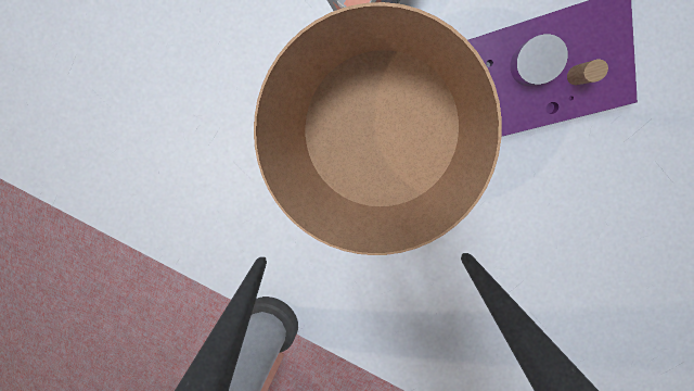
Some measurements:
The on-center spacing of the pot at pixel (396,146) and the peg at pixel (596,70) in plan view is 21.0 centimeters.
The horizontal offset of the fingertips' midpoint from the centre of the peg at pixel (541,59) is 17.8 centimeters.
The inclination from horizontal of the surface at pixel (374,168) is 0°.
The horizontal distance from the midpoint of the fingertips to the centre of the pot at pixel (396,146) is 3.2 centimeters.
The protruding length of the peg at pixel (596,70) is 2.9 centimeters.
